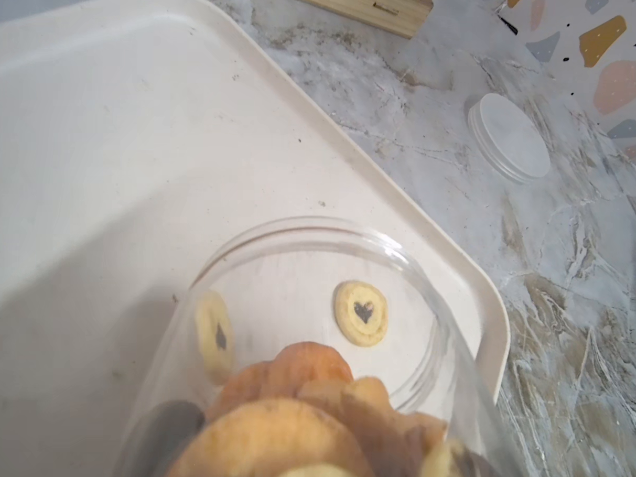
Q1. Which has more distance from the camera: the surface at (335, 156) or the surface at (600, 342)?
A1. the surface at (600, 342)

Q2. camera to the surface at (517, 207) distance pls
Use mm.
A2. 300 mm

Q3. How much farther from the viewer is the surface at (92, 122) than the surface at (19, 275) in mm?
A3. 38 mm

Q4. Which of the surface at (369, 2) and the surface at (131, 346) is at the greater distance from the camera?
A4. the surface at (369, 2)

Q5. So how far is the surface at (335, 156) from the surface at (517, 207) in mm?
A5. 179 mm

